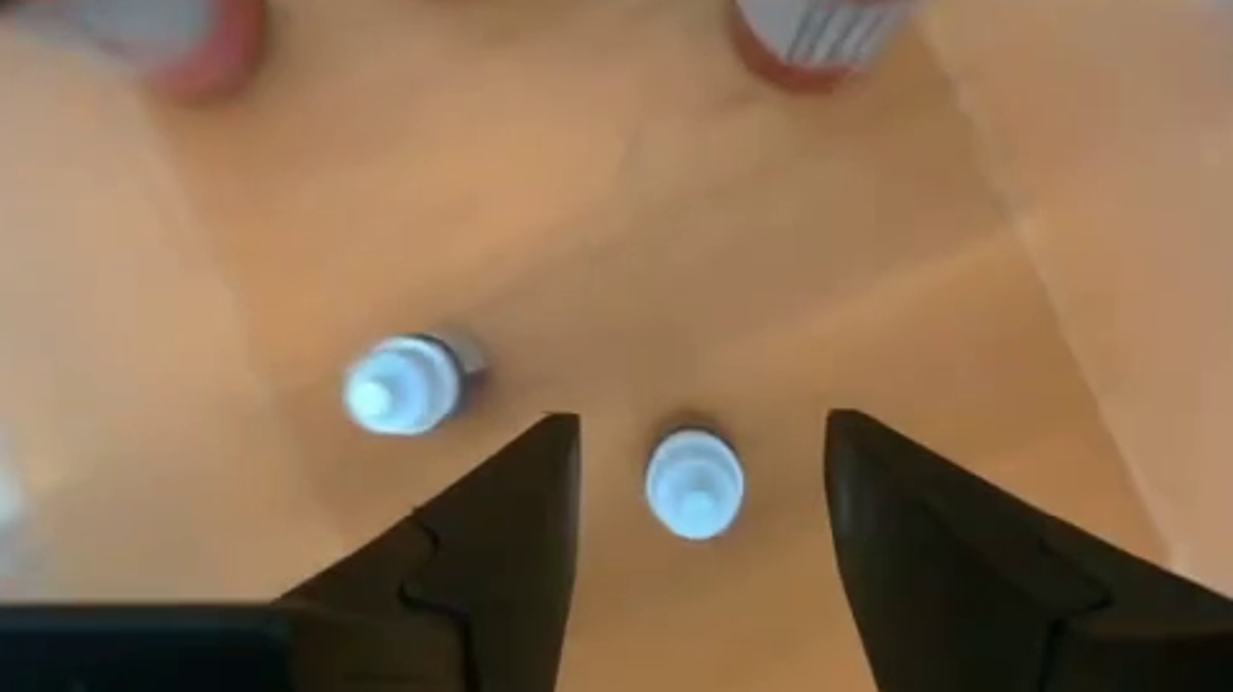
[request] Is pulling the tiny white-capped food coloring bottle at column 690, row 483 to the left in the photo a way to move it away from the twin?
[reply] no
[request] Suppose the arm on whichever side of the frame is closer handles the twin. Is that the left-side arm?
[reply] yes
